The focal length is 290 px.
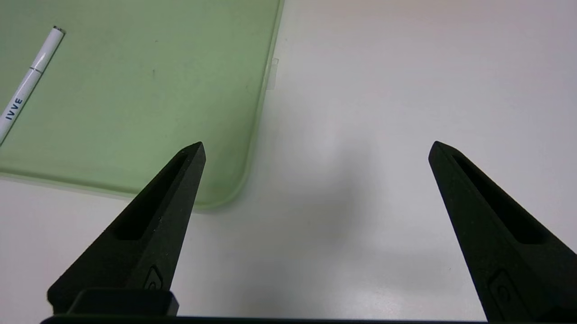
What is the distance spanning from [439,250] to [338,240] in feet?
0.24

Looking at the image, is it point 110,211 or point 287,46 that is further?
point 287,46

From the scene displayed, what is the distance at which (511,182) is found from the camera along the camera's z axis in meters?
0.22

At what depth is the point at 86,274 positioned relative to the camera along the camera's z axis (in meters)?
0.07

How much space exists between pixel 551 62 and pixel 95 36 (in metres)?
0.42

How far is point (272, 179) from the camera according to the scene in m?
0.24

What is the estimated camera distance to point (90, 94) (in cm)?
27.0

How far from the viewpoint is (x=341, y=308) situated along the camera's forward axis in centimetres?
20.5

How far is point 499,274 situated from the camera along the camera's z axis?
0.265 feet

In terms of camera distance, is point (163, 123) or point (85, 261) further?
point (163, 123)

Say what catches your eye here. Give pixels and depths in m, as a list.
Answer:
- pen (27,85): 0.270 m

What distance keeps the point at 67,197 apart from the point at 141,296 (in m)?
0.24

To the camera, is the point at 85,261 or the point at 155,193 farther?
the point at 155,193

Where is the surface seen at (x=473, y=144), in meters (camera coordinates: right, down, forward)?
(0.147, -0.017, 0.233)

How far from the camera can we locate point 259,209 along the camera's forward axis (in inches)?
9.03

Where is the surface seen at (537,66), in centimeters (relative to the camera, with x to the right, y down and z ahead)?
(21.2, -8.6, 25.1)

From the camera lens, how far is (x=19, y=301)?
22.1 centimetres

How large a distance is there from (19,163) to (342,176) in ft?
0.92
